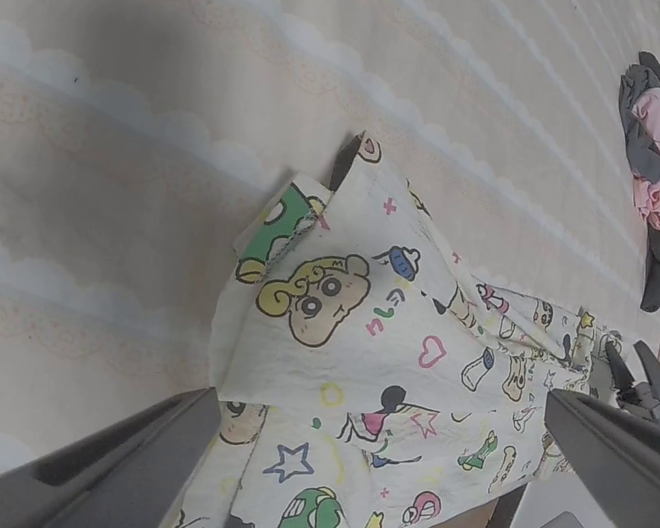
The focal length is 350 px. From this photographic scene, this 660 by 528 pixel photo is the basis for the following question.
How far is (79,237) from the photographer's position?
12.9 cm

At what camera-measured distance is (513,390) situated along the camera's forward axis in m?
0.26

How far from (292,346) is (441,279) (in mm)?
91

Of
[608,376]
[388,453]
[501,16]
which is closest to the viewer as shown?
[388,453]

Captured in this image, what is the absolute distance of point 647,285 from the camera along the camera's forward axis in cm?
58.0

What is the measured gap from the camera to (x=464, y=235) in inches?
9.63

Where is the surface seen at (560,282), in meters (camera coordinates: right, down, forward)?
(0.251, 0.025, 0.342)

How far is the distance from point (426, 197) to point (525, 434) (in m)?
0.28

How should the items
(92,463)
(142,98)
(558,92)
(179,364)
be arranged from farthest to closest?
(558,92)
(179,364)
(142,98)
(92,463)

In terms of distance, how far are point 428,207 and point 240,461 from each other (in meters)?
0.18

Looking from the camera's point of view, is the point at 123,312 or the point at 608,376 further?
the point at 608,376

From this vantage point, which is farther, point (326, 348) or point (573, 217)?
point (573, 217)

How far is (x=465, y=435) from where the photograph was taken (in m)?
0.24

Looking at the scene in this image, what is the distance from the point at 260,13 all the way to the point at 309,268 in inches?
4.96

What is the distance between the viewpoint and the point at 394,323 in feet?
0.60

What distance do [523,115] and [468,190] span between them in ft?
0.35

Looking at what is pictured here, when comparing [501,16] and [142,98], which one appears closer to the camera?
[142,98]

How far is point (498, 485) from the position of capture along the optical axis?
0.982 feet

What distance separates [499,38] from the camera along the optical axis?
240mm

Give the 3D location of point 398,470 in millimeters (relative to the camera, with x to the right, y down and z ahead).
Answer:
(44, 143, 225)

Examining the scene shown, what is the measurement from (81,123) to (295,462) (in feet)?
0.59

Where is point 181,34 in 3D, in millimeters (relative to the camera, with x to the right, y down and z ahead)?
(-69, -98, 134)

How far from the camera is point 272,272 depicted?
0.494 feet
